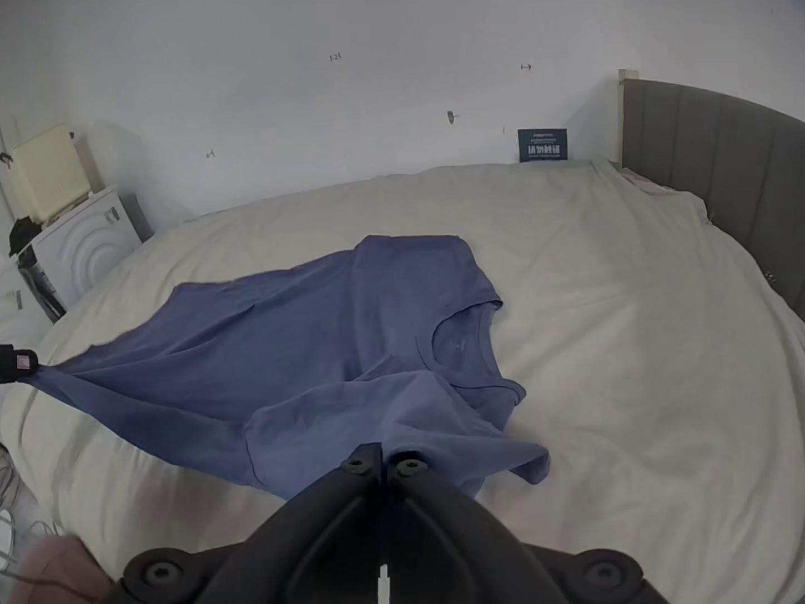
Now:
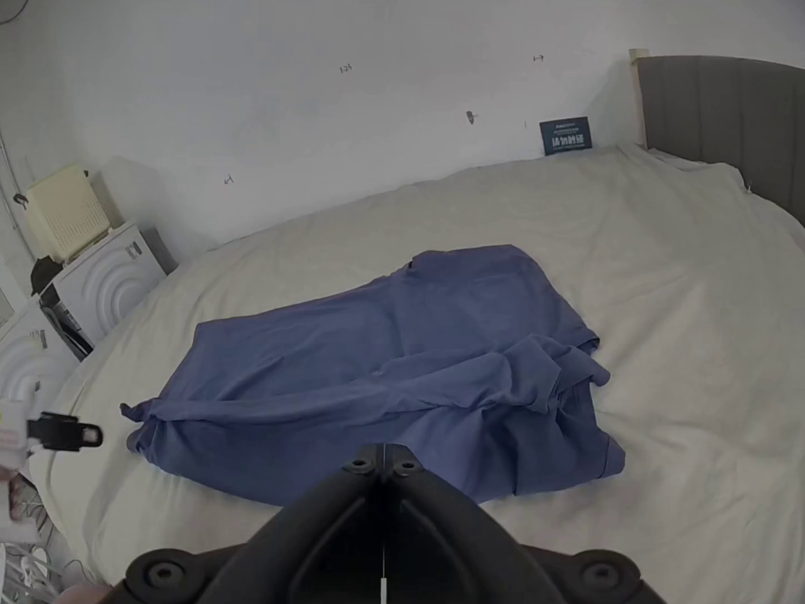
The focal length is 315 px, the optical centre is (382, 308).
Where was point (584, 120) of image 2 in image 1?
[563, 132]
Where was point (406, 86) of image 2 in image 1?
[392, 81]
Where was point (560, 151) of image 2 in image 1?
[535, 159]
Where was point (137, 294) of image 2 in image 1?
[112, 260]
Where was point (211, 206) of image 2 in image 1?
[191, 178]
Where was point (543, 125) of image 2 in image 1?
[521, 132]
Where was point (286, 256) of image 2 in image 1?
[257, 235]
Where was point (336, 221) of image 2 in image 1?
[308, 205]
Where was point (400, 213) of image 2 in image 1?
[368, 204]
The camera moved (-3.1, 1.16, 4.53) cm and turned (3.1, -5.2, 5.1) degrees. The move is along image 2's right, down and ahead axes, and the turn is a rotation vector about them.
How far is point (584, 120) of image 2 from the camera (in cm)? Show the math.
Match in image 1: (563, 132)
Lens distortion: too large to triangulate
Depth by eye ≈ 77.4 cm
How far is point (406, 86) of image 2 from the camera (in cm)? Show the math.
Match in image 1: (392, 81)
Lens distortion: too large to triangulate
Depth by eye ≈ 84.0 cm
